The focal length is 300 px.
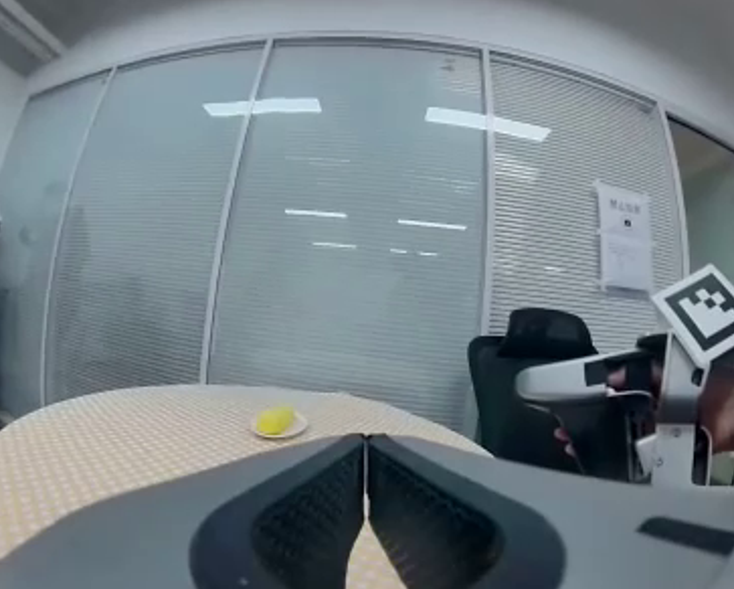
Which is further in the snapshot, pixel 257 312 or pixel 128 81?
pixel 128 81

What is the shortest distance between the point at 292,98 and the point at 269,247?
2.390 ft

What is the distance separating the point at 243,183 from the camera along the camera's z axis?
1.211 metres

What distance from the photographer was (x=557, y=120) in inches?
47.65

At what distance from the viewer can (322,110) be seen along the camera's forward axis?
1232 millimetres

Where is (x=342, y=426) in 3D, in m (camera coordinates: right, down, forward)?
(-0.060, 0.336, 0.742)

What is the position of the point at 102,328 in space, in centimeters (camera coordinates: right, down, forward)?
(-126.1, 17.1, 116.9)

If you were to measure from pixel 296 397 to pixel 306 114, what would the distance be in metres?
1.182

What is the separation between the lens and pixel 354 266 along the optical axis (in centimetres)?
117.5

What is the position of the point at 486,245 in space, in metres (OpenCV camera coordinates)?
(0.474, -0.192, 1.163)

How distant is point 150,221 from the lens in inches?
47.49

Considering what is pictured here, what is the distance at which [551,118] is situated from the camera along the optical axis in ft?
3.973

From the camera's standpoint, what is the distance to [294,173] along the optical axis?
1210mm

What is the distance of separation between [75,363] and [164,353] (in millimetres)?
600

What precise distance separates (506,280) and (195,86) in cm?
177.8

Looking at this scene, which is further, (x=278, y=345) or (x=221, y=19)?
(x=221, y=19)

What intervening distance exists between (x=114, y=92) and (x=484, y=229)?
2194 millimetres

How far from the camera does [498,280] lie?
1.154m

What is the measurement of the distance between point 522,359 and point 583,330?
244 mm

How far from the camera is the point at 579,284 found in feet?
3.772
